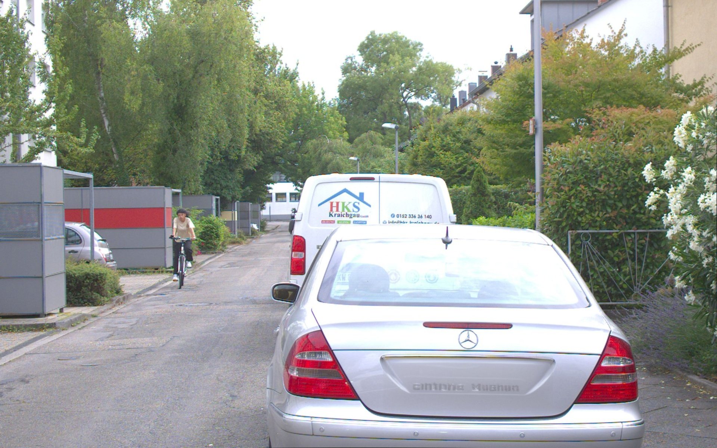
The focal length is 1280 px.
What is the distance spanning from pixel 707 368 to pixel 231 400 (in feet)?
12.7

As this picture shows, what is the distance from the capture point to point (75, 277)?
67.0 feet

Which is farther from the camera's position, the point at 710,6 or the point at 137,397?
the point at 710,6

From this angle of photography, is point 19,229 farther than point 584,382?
Yes

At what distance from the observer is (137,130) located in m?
50.5

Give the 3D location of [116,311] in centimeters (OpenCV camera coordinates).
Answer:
(-395, 151, 2108)

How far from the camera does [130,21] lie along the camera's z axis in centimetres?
4963

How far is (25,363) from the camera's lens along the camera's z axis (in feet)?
45.3

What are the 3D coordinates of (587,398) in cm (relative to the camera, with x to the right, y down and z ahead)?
(99, 76, 549)

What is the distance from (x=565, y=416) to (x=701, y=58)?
1865 cm

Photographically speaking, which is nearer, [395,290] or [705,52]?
[395,290]

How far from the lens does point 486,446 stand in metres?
5.36

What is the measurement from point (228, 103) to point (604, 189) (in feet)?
115

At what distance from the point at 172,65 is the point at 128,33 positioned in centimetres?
212

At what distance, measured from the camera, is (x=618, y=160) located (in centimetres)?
1522

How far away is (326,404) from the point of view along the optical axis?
18.0 ft

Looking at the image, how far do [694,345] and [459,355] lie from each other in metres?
6.00

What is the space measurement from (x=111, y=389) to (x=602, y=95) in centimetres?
1059

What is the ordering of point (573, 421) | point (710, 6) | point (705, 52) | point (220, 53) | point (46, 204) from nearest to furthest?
point (573, 421)
point (46, 204)
point (705, 52)
point (710, 6)
point (220, 53)

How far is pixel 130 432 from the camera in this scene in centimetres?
891

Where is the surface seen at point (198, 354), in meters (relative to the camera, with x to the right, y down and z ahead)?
(-1.68, 1.43, 13.72)

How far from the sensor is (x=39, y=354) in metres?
14.7

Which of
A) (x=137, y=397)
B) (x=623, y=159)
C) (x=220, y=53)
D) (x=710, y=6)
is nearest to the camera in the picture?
(x=137, y=397)
